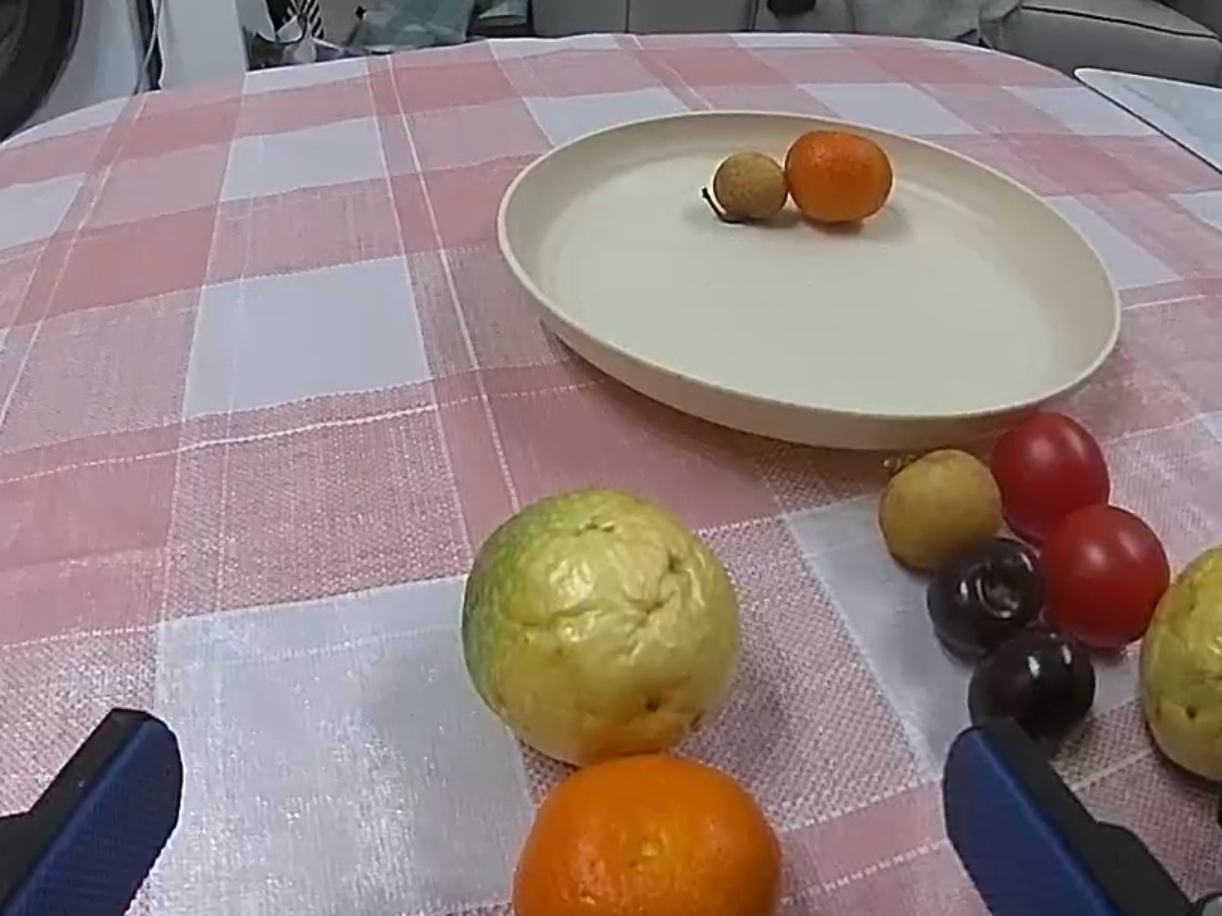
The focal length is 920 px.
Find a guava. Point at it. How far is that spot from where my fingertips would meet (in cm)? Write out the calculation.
Where the fingertips would meet: pixel (560, 690), depth ≈ 13.1 cm
Guava: pixel (602, 646), depth ≈ 13.6 cm
Forward = object depth - fingertip depth = 13.6 - 13.1 = 0.5 cm
Right of the fingertips ≈ 0.6 cm
Down from the fingertips ≈ -0.5 cm
Total distance = √(forward² + right² + down²) = √(0.5² + 0.6² + (-0.5)²) = 0.9 cm
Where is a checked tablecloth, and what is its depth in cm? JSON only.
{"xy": [315, 355], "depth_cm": 26.7}
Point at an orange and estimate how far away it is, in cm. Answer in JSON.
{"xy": [646, 880], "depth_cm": 11.7}
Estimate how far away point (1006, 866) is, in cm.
9.0
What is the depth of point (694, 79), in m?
0.46
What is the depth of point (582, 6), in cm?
129.9
